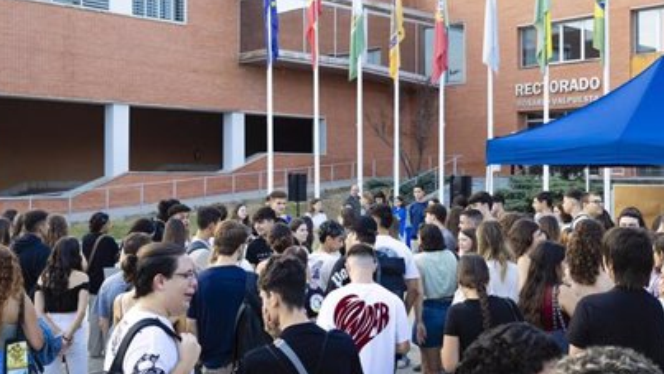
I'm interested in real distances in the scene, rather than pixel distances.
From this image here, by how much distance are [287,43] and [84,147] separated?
29.6 feet

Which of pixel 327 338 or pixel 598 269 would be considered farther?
pixel 598 269

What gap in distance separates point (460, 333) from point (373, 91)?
94.0ft

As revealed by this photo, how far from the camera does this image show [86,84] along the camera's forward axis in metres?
25.0

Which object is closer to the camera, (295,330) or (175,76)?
(295,330)

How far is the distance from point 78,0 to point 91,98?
3.10 meters

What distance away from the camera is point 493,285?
6.25m

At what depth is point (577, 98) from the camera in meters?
30.1

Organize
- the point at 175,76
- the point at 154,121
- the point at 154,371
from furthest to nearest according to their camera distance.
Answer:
the point at 154,121, the point at 175,76, the point at 154,371

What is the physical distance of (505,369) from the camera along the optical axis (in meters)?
2.21

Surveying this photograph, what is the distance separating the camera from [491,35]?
777 inches

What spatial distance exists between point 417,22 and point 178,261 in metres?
31.0

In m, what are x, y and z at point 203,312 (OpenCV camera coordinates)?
(-0.89, 0.86, 5.40)

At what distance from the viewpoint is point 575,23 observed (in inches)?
1193

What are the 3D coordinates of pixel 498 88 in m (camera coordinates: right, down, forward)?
(6.81, -4.05, 32.29)

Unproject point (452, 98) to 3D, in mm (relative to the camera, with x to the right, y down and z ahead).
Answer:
(5111, -3790, 33506)

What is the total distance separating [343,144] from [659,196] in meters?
19.3

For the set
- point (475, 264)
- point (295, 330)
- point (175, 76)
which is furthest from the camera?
point (175, 76)

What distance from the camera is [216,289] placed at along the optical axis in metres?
5.40

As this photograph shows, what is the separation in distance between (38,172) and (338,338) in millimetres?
27445

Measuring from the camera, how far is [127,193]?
25737mm

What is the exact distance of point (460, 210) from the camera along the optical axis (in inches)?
371
